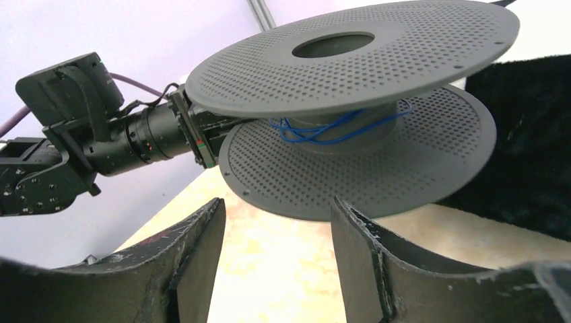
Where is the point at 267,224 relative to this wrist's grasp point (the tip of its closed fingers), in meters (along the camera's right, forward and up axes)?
(-0.028, 0.366, -0.087)

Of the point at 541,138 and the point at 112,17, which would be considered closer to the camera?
the point at 541,138

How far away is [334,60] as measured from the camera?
15.4 centimetres

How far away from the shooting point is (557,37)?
0.790 ft

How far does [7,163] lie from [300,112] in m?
0.293

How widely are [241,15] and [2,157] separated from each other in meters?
0.673

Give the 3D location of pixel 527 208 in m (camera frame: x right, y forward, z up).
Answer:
(0.196, 0.232, -0.037)

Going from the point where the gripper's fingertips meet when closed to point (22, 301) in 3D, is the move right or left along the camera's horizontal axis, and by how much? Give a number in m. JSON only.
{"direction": "left", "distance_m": 0.030}

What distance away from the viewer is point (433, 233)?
0.372 meters

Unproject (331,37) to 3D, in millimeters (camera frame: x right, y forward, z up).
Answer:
(33, 209, 91)

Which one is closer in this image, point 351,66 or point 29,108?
point 351,66

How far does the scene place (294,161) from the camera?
200 mm

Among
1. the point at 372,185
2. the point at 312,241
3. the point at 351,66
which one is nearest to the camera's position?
the point at 351,66

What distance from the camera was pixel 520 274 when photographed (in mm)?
37

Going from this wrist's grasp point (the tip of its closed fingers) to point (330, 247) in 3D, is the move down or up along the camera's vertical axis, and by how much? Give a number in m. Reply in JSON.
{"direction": "down", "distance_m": 0.102}

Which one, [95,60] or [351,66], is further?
[95,60]

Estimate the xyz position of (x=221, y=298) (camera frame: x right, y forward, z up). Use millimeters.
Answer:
(-97, 437, -203)

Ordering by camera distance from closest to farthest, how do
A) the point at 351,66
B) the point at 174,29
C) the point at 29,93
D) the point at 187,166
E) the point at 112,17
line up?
the point at 351,66
the point at 29,93
the point at 112,17
the point at 174,29
the point at 187,166

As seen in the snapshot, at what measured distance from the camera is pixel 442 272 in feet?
0.200

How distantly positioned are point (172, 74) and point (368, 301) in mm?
743

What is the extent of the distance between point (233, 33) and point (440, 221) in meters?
0.686

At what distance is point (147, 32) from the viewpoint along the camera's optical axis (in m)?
0.659

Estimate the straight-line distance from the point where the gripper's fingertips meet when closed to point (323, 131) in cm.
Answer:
6.3

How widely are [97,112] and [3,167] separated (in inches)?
3.65

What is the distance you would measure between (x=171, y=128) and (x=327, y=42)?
17.1 centimetres

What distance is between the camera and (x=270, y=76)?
0.157m

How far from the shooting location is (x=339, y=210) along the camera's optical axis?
0.134 m
